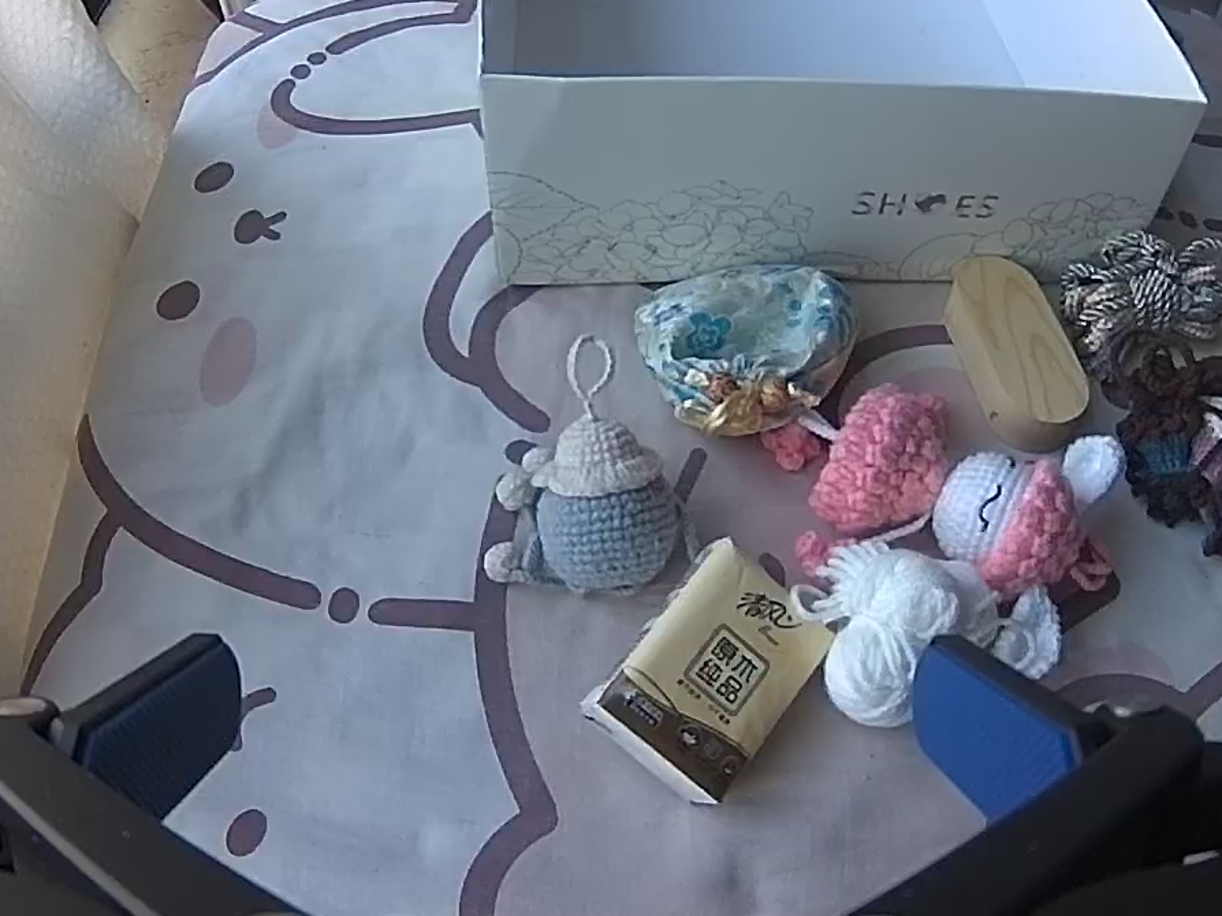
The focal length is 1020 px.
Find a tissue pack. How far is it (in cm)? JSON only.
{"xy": [710, 676], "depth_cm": 31.5}
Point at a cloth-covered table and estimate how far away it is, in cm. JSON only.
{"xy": [334, 395], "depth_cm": 42.6}
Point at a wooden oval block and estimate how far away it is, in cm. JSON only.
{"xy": [1017, 368], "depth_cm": 39.2}
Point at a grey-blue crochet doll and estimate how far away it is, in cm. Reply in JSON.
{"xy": [593, 505], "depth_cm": 33.9}
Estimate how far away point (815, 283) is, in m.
0.40
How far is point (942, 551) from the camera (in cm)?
36.6
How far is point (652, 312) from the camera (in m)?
0.41
